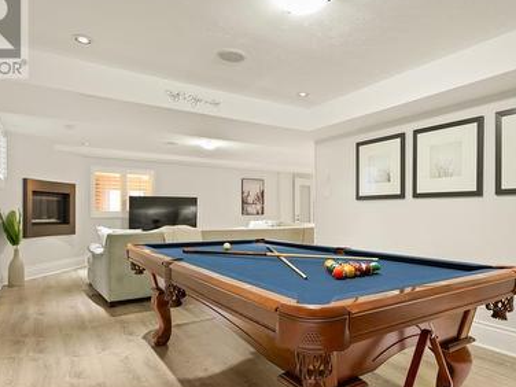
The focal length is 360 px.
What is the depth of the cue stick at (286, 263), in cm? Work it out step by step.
Edges: (267, 246), (307, 279)
Actual size ≈ 28.0 cm
Apparent size = √((307 − 267)² + (279 − 246)²) = 52 px
Distance from the camera = focal length × actual size ÷ apparent size = 360 × 28.0 ÷ 52 = 193.8 cm
